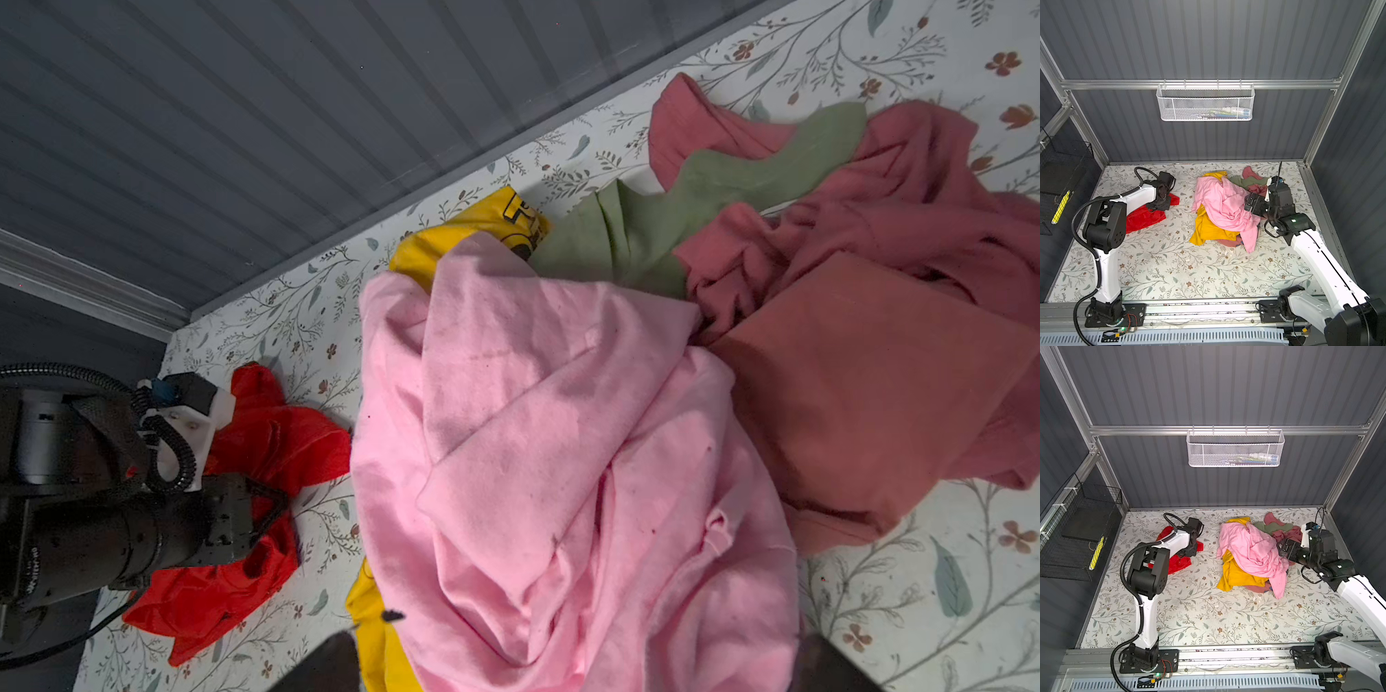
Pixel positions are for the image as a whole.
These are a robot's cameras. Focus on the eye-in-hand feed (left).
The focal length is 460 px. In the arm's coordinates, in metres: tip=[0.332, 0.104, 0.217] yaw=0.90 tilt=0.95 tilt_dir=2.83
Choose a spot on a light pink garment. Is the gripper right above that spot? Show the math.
Light pink garment: at (548, 458)
Going straight down, the gripper lands at: (676, 633)
Gap right in the picture ≈ -0.055 m
Gap up in the picture ≈ 0.068 m
Picture right, in the arm's axes = (cos(yaw), sin(yaw)) = (cos(0.90), sin(0.90)) = (0.622, 0.783)
Picture up, in the arm's axes = (-sin(yaw), cos(yaw)) = (-0.783, 0.622)
Move = gap right * picture right + gap up * picture up = -0.055 * (0.622, 0.783) + 0.068 * (-0.783, 0.622) = (-0.087, -0.001) m
Target = tip + move = (0.332, 0.104) + (-0.087, -0.001) = (0.245, 0.103) m
Length of the move = sqrt((-0.087)^2 + (-0.001)^2) = 0.087 m
Lined up (within 0.02 m)? 0.087 >= 0.02, so no
